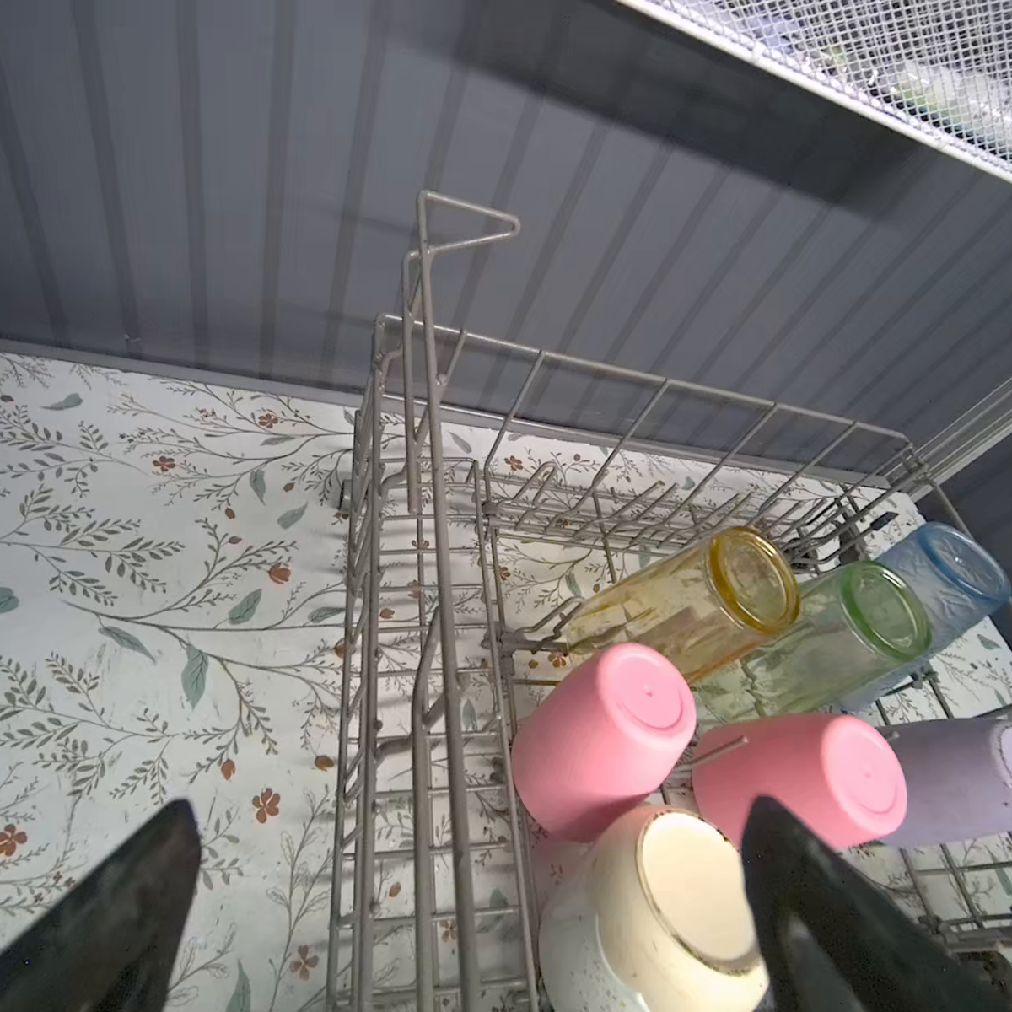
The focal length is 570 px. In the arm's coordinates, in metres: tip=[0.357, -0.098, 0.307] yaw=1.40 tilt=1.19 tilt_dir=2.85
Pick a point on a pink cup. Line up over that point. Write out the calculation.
Pink cup: pixel (600, 743)
Where the gripper would land: (307, 968)
Gap right in the picture ≈ 0.123 m
Gap up in the picture ≈ 0.080 m
Picture right, in the arm's axes = (cos(yaw), sin(yaw)) = (cos(1.40), sin(1.40)) = (0.170, 0.985)
Picture up, in the arm's axes = (-sin(yaw), cos(yaw)) = (-0.985, 0.170)
Move = gap right × picture right + gap up × picture up = 0.123 × (0.170, 0.985) + 0.080 × (-0.985, 0.170) = (-0.058, 0.135) m
New position = tip + move = (0.357, -0.098) + (-0.058, 0.135) = (0.299, 0.037) m
Distance to move = √((-0.058)² + 0.135²) = 0.147 m
Lined up already (within 0.02 m)? 0.147 ≥ 0.02, so no
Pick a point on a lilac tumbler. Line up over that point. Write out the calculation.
Lilac tumbler: pixel (983, 777)
Where the gripper would land: (307, 968)
Gap right in the picture ≈ 0.389 m
Gap up in the picture ≈ 0.083 m
Picture right, in the arm's axes = (cos(yaw), sin(yaw)) = (cos(1.40), sin(1.40)) = (0.170, 0.985)
Picture up, in the arm's axes = (-sin(yaw), cos(yaw)) = (-0.985, 0.170)
Move = gap right × picture right + gap up × picture up = 0.389 × (0.170, 0.985) + 0.083 × (-0.985, 0.170) = (-0.016, 0.397) m
New position = tip + move = (0.357, -0.098) + (-0.016, 0.397) = (0.341, 0.299) m
Distance to move = √((-0.016)² + 0.397²) = 0.397 m
Lined up already (within 0.02 m)? 0.397 ≥ 0.02, so no
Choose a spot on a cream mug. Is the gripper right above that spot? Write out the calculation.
Cream mug: pixel (646, 939)
Where the gripper would land: (307, 968)
Gap right in the picture ≈ 0.133 m
Gap up in the picture ≈ 0.003 m
Picture right, in the arm's axes = (cos(yaw), sin(yaw)) = (cos(1.40), sin(1.40)) = (0.170, 0.985)
Picture up, in the arm's axes = (-sin(yaw), cos(yaw)) = (-0.985, 0.170)
Move = gap right × picture right + gap up × picture up = 0.133 × (0.170, 0.985) + 0.003 × (-0.985, 0.170) = (0.020, 0.132) m
New position = tip + move = (0.357, -0.098) + (0.020, 0.132) = (0.377, 0.034) m
Distance to move = √(0.020² + 0.132²) = 0.134 m
Lined up (within 0.02 m)? 0.134 ≥ 0.02, so no
